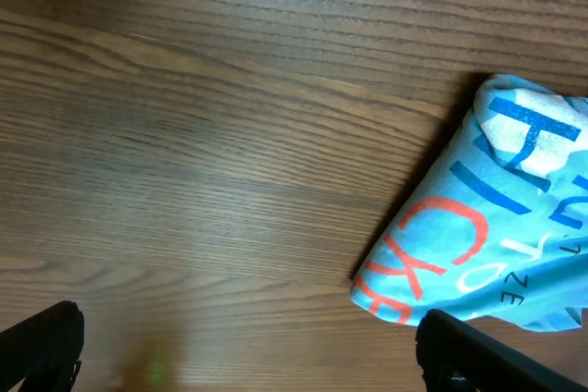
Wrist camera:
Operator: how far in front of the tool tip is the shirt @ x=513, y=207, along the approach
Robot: ~13.5cm
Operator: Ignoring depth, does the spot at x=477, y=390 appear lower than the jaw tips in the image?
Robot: Yes
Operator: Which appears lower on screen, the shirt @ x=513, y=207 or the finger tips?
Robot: The finger tips
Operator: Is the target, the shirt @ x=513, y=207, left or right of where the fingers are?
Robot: Right
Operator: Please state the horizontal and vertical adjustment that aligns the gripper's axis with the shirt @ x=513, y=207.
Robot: Right: 17.3cm, then down: 3.6cm
